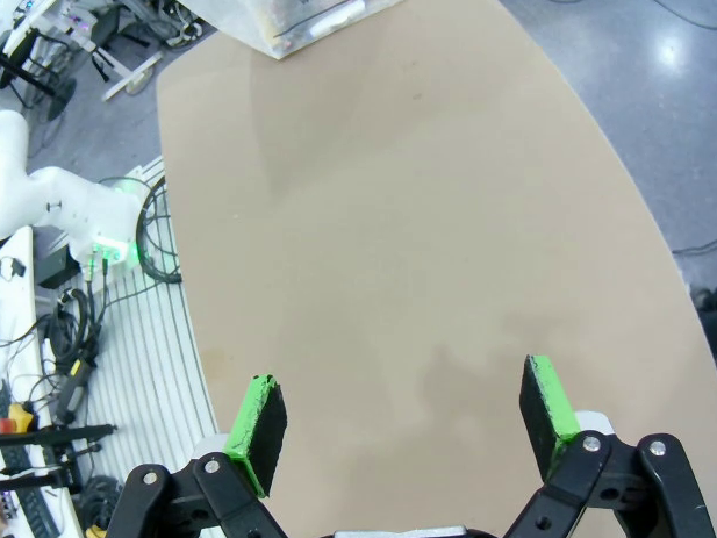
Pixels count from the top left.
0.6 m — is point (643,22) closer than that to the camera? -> no
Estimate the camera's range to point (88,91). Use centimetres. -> 218.4 cm
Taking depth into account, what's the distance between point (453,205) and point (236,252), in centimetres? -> 29.2 cm
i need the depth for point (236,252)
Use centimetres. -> 55.6 cm
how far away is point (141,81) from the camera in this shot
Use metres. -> 1.994 m
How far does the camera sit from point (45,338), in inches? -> 35.9 in
